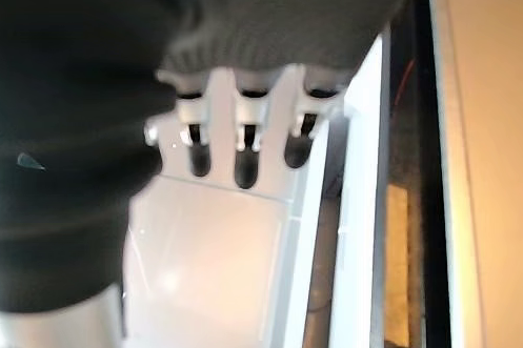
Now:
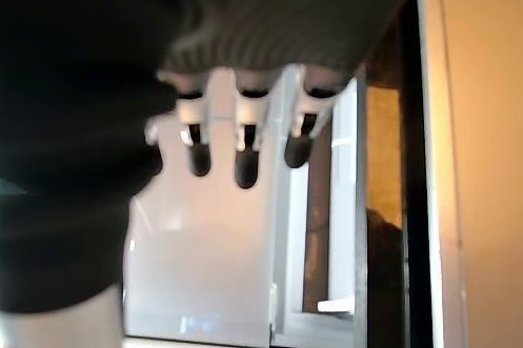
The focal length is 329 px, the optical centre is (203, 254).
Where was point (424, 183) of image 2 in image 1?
[445, 289]
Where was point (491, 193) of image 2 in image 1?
[519, 312]
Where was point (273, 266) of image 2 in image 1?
[268, 346]
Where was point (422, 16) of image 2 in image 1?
[445, 128]
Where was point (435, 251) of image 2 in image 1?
out of view
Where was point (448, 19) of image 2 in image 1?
[471, 134]
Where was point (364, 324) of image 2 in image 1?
out of view
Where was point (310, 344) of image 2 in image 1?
out of view
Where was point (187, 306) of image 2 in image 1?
out of view
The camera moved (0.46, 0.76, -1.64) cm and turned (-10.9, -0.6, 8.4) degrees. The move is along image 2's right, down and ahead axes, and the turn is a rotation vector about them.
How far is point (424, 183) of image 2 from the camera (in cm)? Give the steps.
In image 1: (445, 289)
Lens distortion: small
Without the rotation = (445, 289) rotated by (10.9, 0.6, -8.4) degrees = (450, 190)
Shift in x = 450 - 424 = 26 px
Pixels from centre = 450 - 203 = 247 px
Depth = (focal length · move right - pixels from centre · move ahead) / shift = (329 · 0.46 - 247 · (-1.64)) / 26 = (151.34 - (-405.08)) / 26 = 556.42 / 26 = 21.4 cm
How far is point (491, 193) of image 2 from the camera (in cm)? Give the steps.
In image 1: (519, 312)
Lens distortion: small
Without the rotation = (519, 312) rotated by (10.9, 0.6, -8.4) degrees = (526, 202)
Shift in x = 526 - 491 = 35 px
Pixels from centre = 526 - 203 = 323 px
Depth = (focal length · move right - pixels from centre · move ahead) / shift = (329 · 0.46 - 323 · (-1.64)) / 35 = (151.34 - (-529.72)) / 35 = 681.06 / 35 = 19.5 cm
